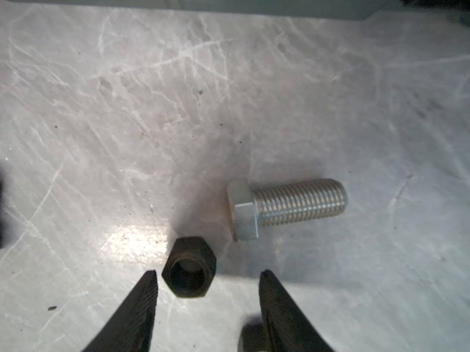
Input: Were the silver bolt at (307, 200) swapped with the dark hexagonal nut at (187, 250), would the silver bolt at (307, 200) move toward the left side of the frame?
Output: yes
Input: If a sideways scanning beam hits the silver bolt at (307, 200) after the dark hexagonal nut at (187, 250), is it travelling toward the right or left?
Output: right
